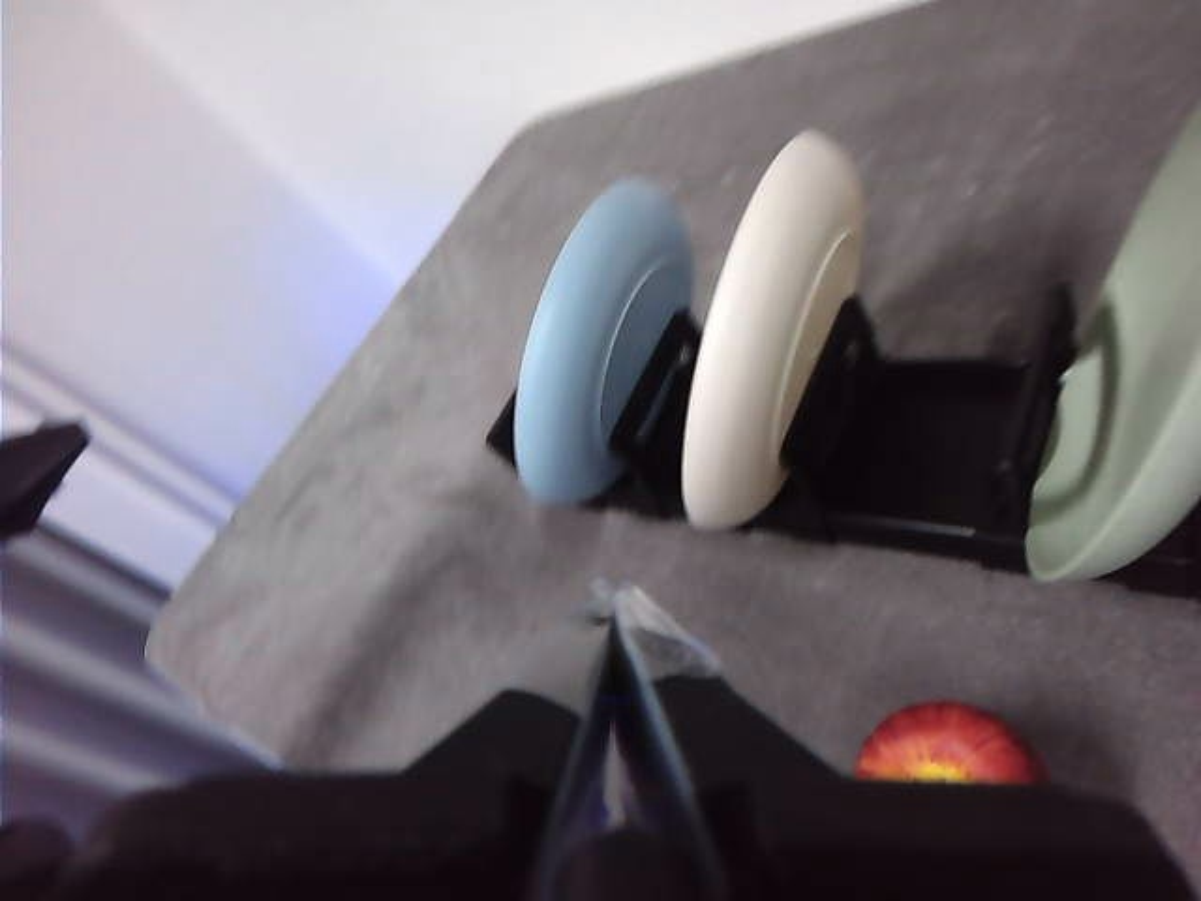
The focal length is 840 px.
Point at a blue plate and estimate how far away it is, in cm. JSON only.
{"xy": [620, 280], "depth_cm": 43.1}
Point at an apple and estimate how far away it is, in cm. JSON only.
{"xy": [935, 740], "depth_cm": 30.4}
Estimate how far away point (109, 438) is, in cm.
143.3
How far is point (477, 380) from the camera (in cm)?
77.4
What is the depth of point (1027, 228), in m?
0.510
